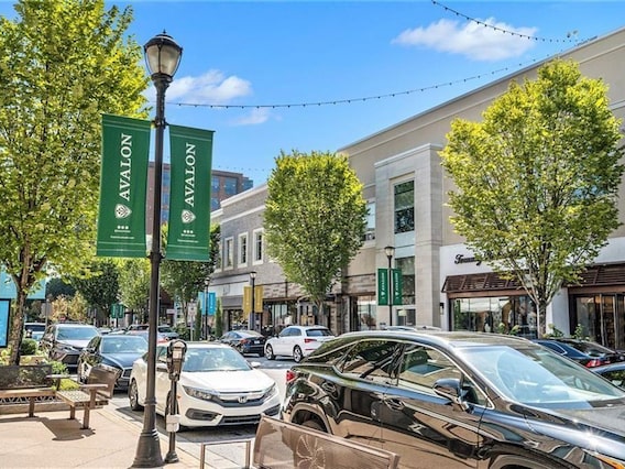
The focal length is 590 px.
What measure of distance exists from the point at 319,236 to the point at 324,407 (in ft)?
78.3

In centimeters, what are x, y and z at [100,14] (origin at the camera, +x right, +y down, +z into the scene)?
(-462, -479, 1278)

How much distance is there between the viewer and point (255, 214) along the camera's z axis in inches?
1721

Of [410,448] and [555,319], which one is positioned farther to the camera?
[555,319]

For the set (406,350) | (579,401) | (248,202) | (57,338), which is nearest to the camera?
(579,401)

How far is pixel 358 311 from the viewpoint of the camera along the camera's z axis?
33.4 meters

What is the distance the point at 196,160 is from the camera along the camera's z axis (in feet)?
28.7

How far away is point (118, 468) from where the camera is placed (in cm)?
700

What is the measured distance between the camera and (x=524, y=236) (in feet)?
60.2

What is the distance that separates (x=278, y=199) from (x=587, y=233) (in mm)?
16710

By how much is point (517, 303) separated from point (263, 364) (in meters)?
10.6

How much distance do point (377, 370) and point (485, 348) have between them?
1.08 metres

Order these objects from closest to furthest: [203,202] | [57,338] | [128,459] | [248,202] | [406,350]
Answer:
[406,350] → [128,459] → [203,202] → [57,338] → [248,202]

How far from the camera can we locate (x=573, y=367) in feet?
17.8

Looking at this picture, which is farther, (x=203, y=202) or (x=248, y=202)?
(x=248, y=202)

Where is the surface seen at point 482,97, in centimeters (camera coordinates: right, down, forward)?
(779, -628, 2698)

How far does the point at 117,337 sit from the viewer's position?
54.6 ft

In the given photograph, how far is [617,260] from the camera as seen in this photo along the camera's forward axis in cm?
2030

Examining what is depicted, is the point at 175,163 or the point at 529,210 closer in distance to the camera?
the point at 175,163

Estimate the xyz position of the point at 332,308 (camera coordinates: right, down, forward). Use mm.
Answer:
(1206, 4405, 34854)

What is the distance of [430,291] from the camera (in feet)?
90.5

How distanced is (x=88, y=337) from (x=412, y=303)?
591 inches

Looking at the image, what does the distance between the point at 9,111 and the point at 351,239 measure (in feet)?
68.8
